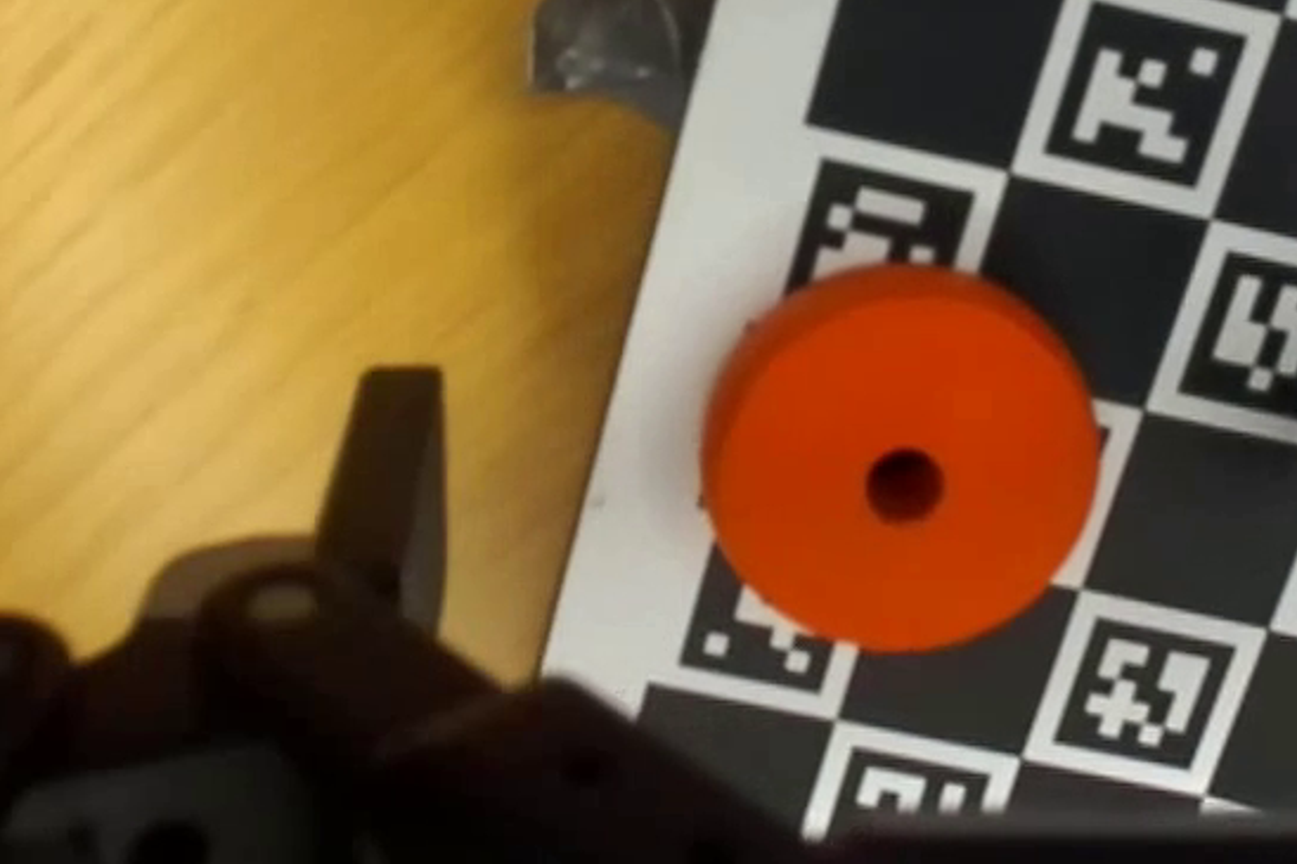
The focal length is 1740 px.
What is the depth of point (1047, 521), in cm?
16.2
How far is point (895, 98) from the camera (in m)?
0.161
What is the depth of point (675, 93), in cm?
17.5
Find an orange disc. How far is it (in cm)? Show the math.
Pixel: (900, 410)
Edges: (704, 458), (1097, 458)
Size in the image = 1097 − 704 = 393 px
True size ≈ 3.6 cm
Distance from the camera = focal length × true size / size in the image = 1740 × 3.6 / 393 = 15.9 cm
